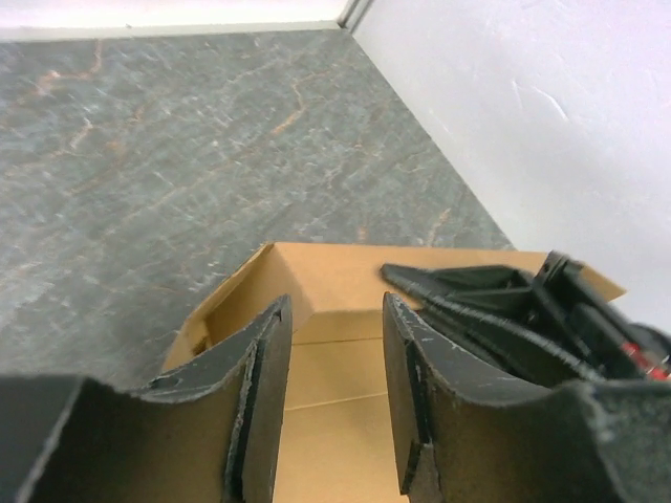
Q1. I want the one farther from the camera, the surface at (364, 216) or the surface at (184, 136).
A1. the surface at (364, 216)

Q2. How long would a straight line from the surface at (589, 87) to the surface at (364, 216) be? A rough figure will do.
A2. 36 cm

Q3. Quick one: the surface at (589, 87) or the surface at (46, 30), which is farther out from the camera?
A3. the surface at (589, 87)

